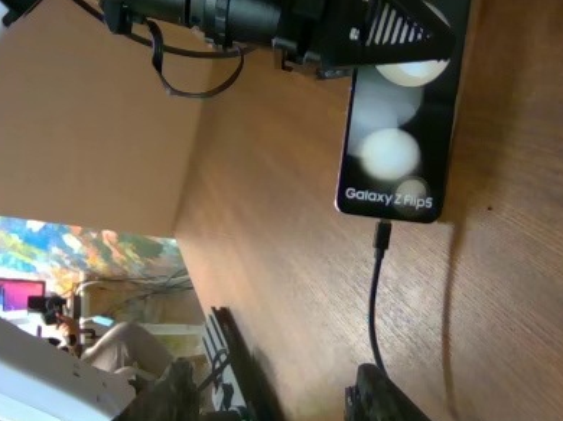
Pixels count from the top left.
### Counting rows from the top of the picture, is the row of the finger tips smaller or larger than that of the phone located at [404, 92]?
The row number is larger for the finger tips.

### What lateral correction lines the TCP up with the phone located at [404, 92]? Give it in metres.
Roughly 0.080 m right for the phone located at [404, 92].

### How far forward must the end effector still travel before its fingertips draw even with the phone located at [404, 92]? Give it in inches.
It's 9.1 in.

